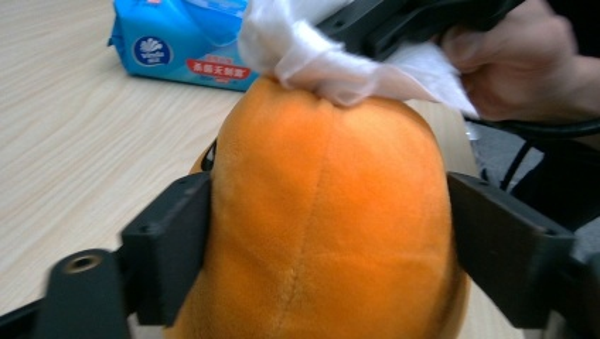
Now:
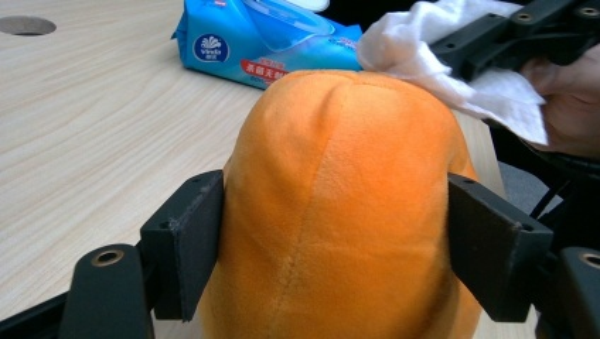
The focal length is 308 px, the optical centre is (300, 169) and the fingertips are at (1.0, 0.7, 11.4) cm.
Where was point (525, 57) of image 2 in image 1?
[442, 26]
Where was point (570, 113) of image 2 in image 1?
[510, 82]
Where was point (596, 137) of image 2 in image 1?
[541, 103]
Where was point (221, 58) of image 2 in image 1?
[165, 60]
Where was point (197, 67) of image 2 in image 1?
[142, 72]
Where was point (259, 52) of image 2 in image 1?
[204, 50]
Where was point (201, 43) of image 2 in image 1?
[140, 46]
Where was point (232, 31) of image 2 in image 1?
[171, 31]
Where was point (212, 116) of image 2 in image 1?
[162, 124]
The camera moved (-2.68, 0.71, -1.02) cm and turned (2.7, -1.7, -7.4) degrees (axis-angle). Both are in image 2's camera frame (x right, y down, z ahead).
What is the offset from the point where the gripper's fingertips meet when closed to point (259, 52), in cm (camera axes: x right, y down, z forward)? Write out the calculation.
Match in image 1: (204, 50)
Lens distortion: small
With the camera's turn undone = (204, 50) rotated by (-2.7, 1.7, 7.4) degrees = (230, 57)
Disparity in x = 230 − 259 = -29 px
Pixels from centre = 230 − 300 = -70 px
Depth = (focal length × move right − pixels from centre × move ahead) / disparity = (308 × (-2.68) − (-70) × (-1.02)) / (-29) = (-825.44 − 71.4) / (-29) = -896.84 / (-29) = 30.9 cm
Right of the camera = (x − centre x) × depth / focal length = (259 − 300) × 30.9 / 308 = -4.1 cm
Down from the camera = (y − centre y) × depth / focal length = (52 − 169) × 30.9 / 308 = -11.7 cm
From the fingertips = (right, down, depth) − fingertips = (-4.1, -11.7, 30.9) − (1.0, 0.7, 11.4) = (-5.1, -12.4, 19.5) cm
Between the fingers? no
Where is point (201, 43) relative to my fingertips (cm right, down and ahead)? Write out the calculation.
Match in image 1: (140, 46)
Lens distortion: small
With the camera's turn undone = (140, 46) rotated by (-2.7, 1.7, 7.4) degrees = (170, 46)
Disparity in x = 170 − 201 = -31 px
Pixels from centre = 170 − 300 = -130 px
Depth = (focal length × move right − pixels from centre × move ahead) / disparity = (308 × (-2.68) − (-130) × (-1.02)) / (-31) = (-825.44 − 132.6) / (-31) = -958.04 / (-31) = 30.9 cm
Right of the camera ≈ -9.9 cm
Down from the camera ≈ -12.8 cm
From the fingertips = (right, down, depth) − fingertips = (-9.9, -12.8, 30.9) − (1.0, 0.7, 11.4) = (-10.9, -13.5, 19.5) cm
Between the fingers? no
